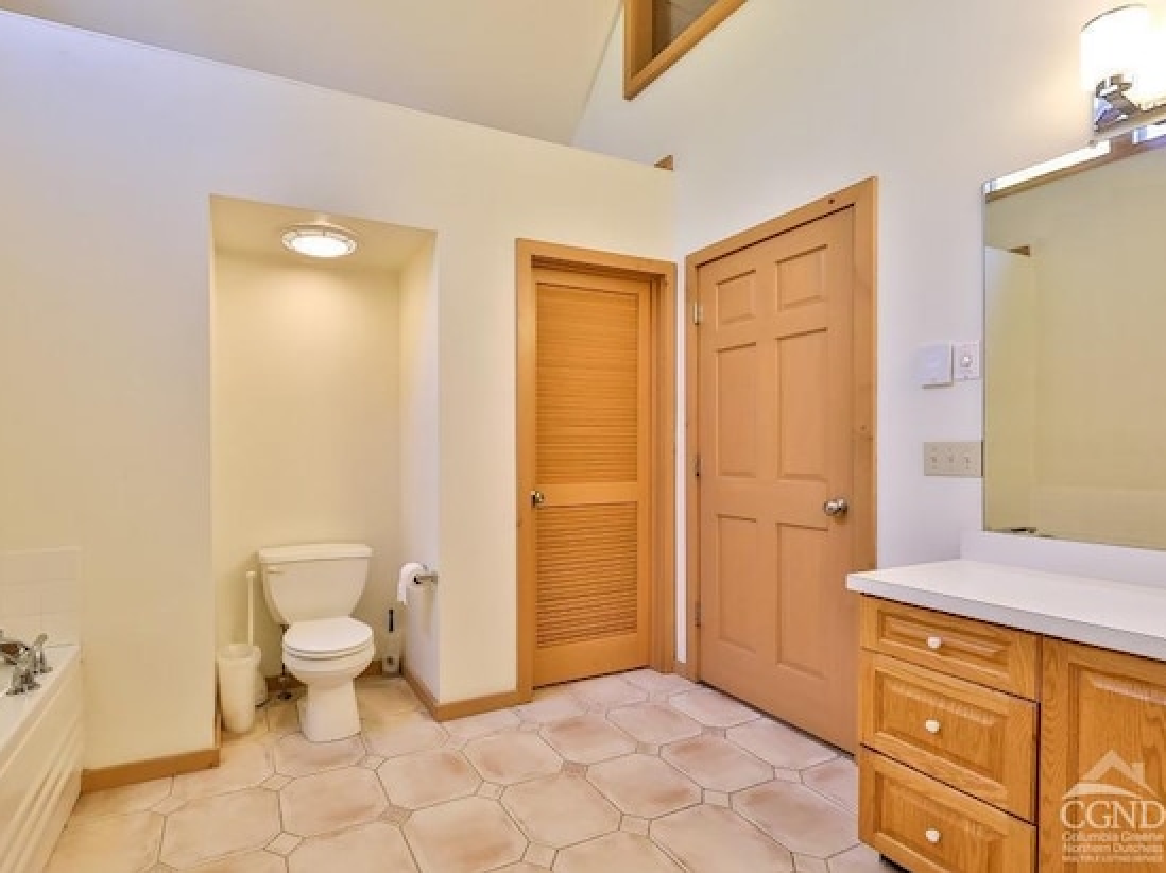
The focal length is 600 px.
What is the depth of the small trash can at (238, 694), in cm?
235.7
